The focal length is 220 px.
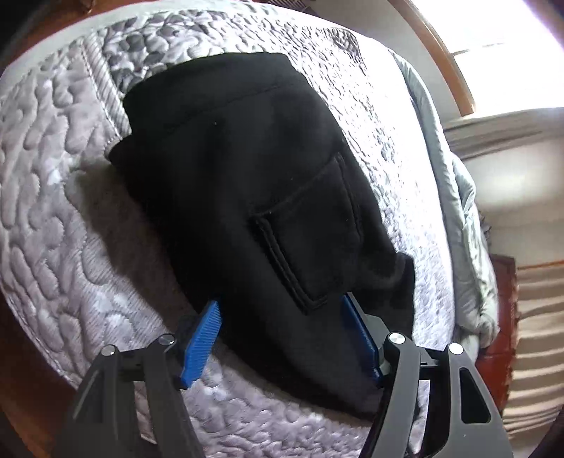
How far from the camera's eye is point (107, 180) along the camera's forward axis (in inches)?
3.72

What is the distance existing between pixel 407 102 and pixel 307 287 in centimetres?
115.1

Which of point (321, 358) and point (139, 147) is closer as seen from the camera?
point (139, 147)

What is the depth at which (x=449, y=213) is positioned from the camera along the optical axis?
88.8 centimetres

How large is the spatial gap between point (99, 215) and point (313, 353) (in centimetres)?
18.0

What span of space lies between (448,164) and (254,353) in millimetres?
1280

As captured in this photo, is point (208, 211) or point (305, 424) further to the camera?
point (305, 424)

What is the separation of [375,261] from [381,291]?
0.147 feet

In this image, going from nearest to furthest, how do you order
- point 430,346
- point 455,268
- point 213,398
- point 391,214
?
point 213,398, point 391,214, point 430,346, point 455,268

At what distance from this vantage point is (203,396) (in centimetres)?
10.7

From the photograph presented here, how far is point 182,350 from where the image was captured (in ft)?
0.211

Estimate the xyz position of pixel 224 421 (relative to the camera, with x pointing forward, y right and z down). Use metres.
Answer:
(0.111, -0.044, 0.145)

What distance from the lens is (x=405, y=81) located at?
0.953m

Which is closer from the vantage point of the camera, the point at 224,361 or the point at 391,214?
the point at 224,361

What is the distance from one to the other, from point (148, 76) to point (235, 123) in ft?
0.307

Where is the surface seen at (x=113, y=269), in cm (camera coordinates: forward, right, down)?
(9.1, -9.3, 2.1)

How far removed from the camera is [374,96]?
450mm

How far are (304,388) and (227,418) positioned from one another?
7.4cm

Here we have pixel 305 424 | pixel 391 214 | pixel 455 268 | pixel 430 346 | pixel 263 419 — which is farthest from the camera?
pixel 455 268

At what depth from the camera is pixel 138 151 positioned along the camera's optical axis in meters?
0.089

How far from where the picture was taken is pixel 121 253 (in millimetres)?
96

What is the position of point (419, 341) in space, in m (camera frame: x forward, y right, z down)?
(0.415, 0.351, 0.282)

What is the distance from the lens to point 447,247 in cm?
87.4
